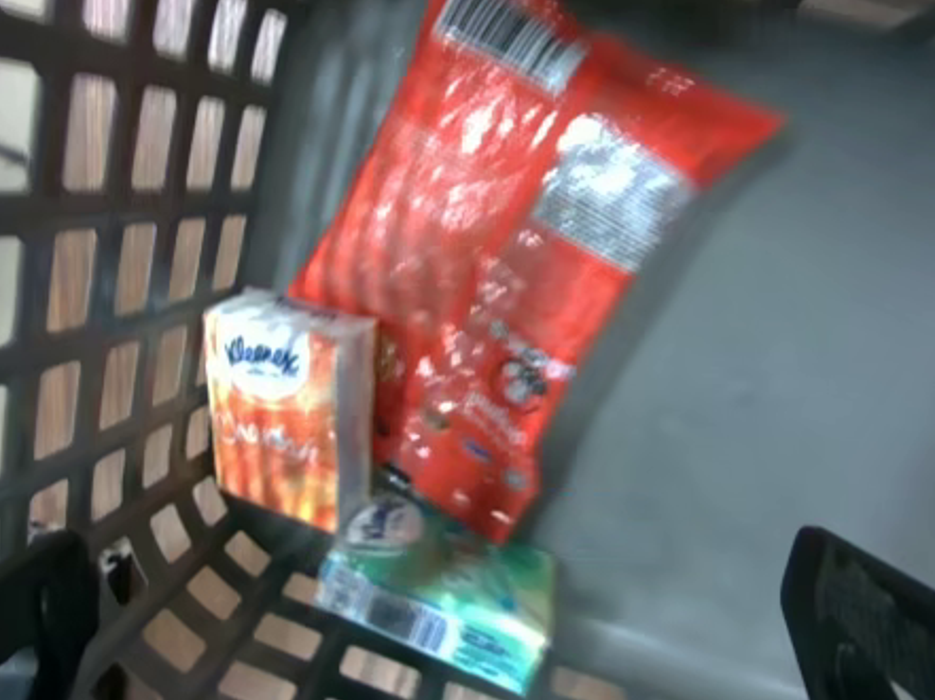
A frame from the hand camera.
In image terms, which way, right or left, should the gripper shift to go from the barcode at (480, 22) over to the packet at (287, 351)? Left
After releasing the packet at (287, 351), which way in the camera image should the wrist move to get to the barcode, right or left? Right
